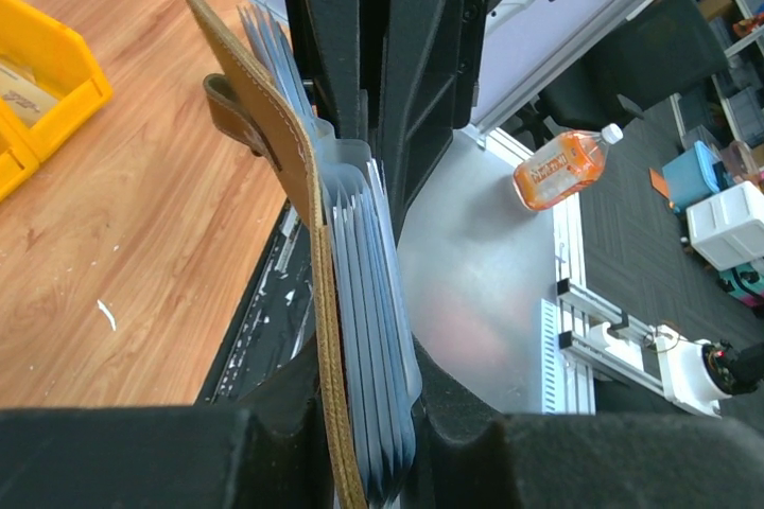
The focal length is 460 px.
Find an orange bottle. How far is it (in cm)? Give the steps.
Location: (563, 167)
Edge pixels: (555, 137), (583, 186)
Size in pixels = sqrt((583 - 555)^2 + (186 - 137)^2) = 56 px
Physical size ≈ 10.3 cm
Distance from the camera = focal length * physical size / size in pixels = 460 * 10.3 / 56 = 84.6 cm
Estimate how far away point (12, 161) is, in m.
0.414
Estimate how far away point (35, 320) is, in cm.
40.4
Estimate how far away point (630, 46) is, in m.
2.256
